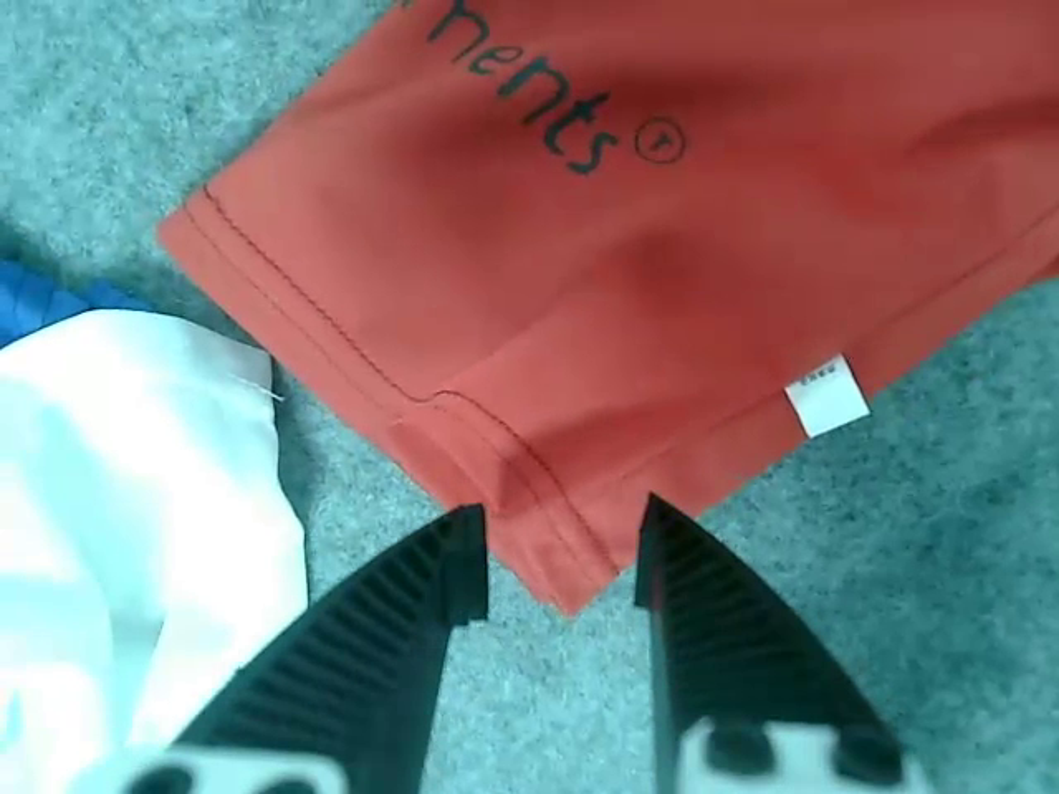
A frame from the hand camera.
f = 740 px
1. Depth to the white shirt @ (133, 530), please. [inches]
8 in
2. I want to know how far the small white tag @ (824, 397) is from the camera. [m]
0.19 m
